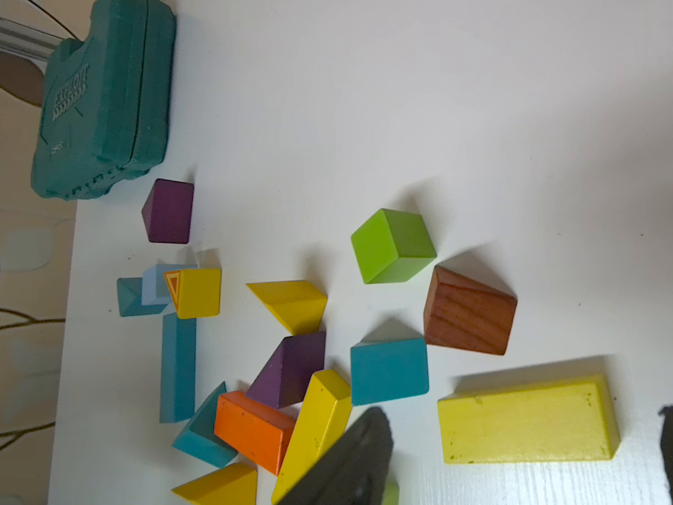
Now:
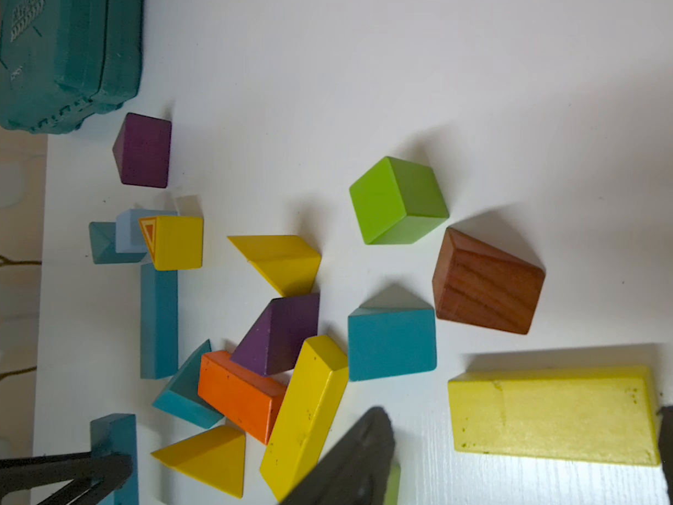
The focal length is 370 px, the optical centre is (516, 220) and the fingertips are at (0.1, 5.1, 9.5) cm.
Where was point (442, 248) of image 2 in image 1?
[430, 284]
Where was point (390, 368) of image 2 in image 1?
[387, 393]
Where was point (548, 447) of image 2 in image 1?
[522, 451]
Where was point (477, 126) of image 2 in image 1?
[461, 175]
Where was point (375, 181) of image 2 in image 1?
[372, 229]
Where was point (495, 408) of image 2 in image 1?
[477, 421]
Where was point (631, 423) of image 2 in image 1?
[587, 423]
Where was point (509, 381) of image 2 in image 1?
[488, 395]
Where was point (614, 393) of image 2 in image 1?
[573, 398]
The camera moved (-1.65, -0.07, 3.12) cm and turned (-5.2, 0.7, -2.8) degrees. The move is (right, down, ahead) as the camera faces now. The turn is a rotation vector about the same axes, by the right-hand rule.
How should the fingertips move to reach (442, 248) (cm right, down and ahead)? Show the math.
Same point in image 1: (430, 284)
Lens distortion: small
Without the rotation = (430, 284) rotated by (5.2, -0.7, 2.8) degrees = (424, 246)
Parallax in x = 424 - 442 = -18 px
Pixels from centre = 424 - 516 = -92 px
Depth = (focal length · move right - pixels from centre · move ahead) / parallax = (370 · (-1.65) - (-92) · 3.12) / (-18) = (-610.5 - (-287.04)) / (-18) = -323.46 / (-18) = 18.0 cm
Right of the camera = (x - centre x) · depth / focal length = (442 - 516) · 18.0 / 370 = -3.6 cm
Down from the camera = (y - centre y) · depth / focal length = (248 - 220) · 18.0 / 370 = 1.4 cm
From the fingertips = (right, down, depth) - fingertips = (-3.6, 1.4, 18.0) - (0.1, 5.1, 9.5) = (-3.7, -3.7, 8.5) cm
Between the fingers? no
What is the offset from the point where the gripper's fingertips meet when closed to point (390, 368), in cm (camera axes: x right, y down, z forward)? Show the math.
Same point in image 1: (387, 393)
Lens distortion: small, but non-square pixels can throw off triangulation
Depth ≈ 18.3 cm
Right of the camera ≈ -6.3 cm
Down from the camera ≈ 6.8 cm
From the fingertips = (right, down, depth) - fingertips = (-6.3, 6.8, 18.3) - (0.1, 5.1, 9.5) = (-6.4, 1.7, 8.8) cm
Between the fingers? no
